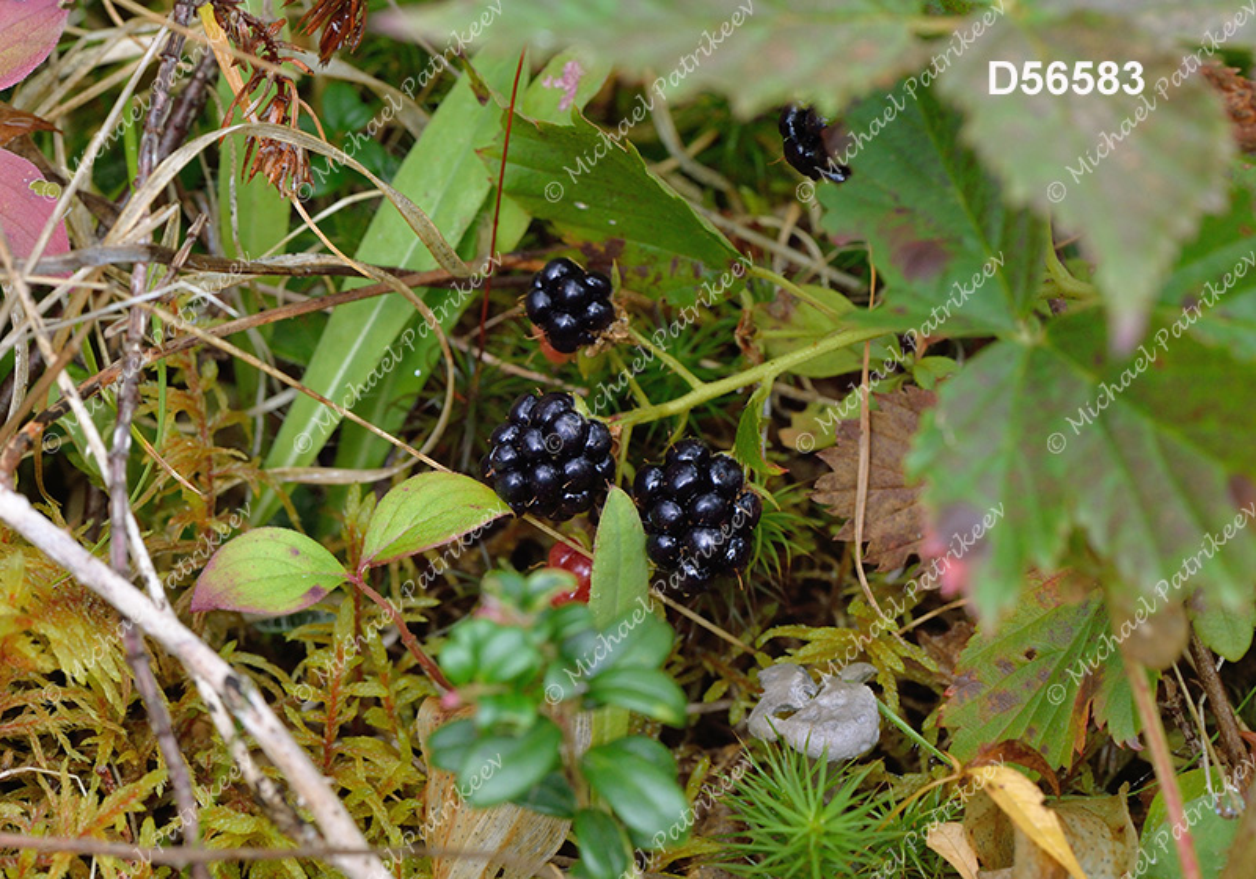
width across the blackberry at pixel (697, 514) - 18 millimeters
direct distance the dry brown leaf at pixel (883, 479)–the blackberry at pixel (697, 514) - 33 millimeters
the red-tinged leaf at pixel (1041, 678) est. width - 25 millimeters
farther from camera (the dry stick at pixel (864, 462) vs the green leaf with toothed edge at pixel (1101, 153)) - the dry stick
